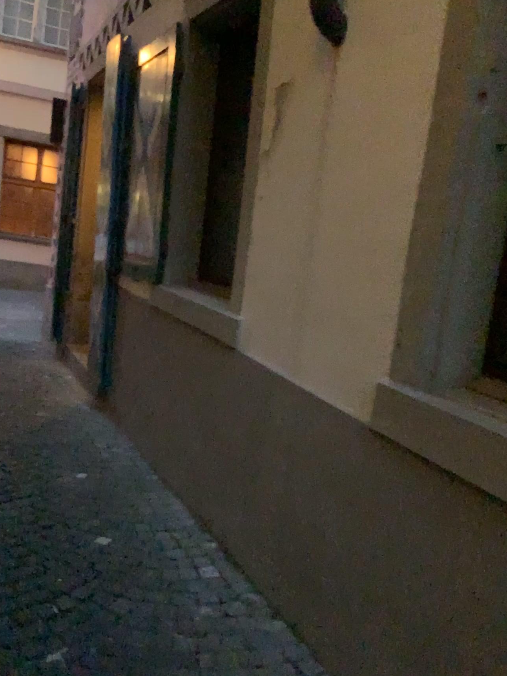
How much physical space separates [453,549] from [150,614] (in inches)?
48.3

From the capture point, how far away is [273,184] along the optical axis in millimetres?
2640

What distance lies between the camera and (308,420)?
2.28 m

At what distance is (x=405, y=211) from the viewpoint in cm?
186

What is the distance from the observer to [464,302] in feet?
5.71

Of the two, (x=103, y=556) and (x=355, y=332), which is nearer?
(x=355, y=332)

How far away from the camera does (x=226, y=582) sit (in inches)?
102

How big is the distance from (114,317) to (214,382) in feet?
6.30

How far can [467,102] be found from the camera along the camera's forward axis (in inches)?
65.4

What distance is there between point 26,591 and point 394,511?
1.45 metres

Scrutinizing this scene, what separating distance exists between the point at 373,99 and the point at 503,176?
53 centimetres

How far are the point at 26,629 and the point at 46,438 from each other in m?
2.04

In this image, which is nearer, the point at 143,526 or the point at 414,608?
the point at 414,608

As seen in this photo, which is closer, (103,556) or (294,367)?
(294,367)

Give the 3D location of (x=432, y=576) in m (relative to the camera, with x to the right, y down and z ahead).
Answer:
(0.48, 0.64, 1.68)

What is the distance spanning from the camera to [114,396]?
473cm

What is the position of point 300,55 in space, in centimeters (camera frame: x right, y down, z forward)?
(19, -113, 249)

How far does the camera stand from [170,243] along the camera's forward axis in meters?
3.85

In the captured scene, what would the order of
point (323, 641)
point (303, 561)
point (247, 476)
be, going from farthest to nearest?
point (247, 476) → point (303, 561) → point (323, 641)

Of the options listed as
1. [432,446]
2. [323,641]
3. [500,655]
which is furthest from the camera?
[323,641]

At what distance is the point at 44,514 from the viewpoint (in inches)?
119

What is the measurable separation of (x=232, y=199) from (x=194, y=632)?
7.90 ft

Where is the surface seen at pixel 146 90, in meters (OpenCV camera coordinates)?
(-0.73, -1.70, 4.31)
